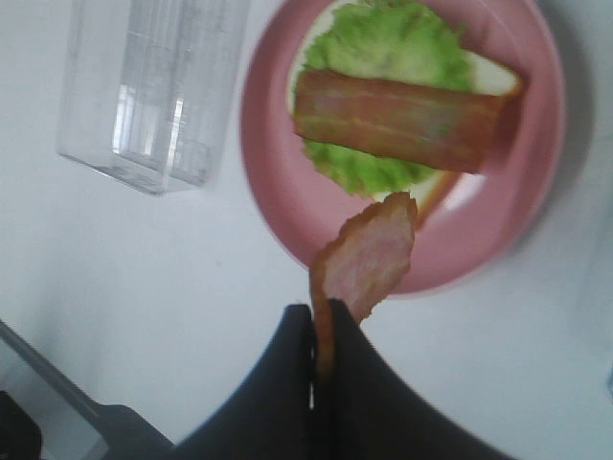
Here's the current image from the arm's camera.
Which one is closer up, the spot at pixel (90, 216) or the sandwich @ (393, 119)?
The sandwich @ (393, 119)
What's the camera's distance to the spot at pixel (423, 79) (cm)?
Approximately 27.1 cm
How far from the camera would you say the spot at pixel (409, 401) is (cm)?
Approximately 7.5 cm
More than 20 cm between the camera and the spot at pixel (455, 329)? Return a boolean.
True
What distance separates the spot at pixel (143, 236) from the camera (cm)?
Approximately 43.9 cm
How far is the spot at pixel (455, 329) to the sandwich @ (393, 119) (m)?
Approximately 0.132 m
